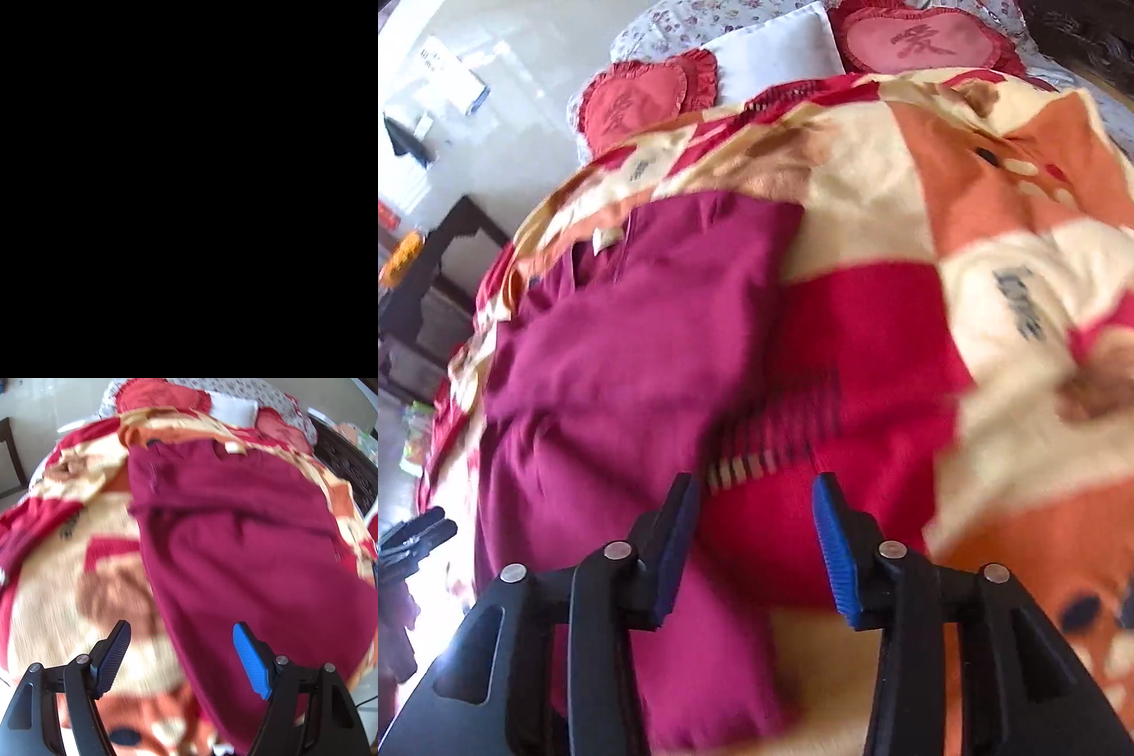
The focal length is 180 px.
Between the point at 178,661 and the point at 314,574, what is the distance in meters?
0.216

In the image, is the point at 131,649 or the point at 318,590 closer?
the point at 131,649

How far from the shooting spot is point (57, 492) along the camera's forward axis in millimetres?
196

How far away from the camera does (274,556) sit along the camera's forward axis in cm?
20.8

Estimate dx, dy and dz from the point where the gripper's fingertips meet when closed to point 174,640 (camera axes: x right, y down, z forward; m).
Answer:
(-0.006, 0.021, 0.016)

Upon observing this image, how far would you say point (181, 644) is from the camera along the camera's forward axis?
14.2 cm

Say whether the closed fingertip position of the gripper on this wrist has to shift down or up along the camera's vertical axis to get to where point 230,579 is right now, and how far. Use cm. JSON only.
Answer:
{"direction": "up", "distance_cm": 2.9}

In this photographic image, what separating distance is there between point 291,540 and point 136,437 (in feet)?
1.130

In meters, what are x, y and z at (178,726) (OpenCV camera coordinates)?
(-0.007, 0.142, 0.111)

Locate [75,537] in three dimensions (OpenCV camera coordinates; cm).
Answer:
(-13.8, -3.8, 18.4)

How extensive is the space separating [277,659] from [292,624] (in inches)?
5.02

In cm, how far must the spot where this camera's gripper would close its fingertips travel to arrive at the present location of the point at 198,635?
3.3

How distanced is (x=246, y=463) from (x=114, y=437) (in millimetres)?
281

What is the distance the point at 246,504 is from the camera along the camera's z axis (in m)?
0.235

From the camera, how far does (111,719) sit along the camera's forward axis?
10.5 cm

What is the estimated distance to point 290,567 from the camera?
208 millimetres

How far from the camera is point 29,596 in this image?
0.427 feet

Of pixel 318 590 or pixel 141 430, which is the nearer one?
pixel 318 590

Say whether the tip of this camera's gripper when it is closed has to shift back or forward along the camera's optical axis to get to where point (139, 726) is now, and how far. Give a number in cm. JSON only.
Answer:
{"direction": "back", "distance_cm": 2.0}

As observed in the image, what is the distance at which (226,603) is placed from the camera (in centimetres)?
17.2

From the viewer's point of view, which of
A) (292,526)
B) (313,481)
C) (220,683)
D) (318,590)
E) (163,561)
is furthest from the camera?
(313,481)

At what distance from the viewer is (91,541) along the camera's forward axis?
0.188m

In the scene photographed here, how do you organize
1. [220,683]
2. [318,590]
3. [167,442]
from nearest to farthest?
[220,683], [318,590], [167,442]

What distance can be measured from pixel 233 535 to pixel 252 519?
51 mm

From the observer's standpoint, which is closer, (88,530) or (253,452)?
(88,530)

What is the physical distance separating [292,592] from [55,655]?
0.885ft

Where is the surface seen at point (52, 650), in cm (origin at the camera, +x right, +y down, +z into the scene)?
(-12.8, 7.7, 11.7)
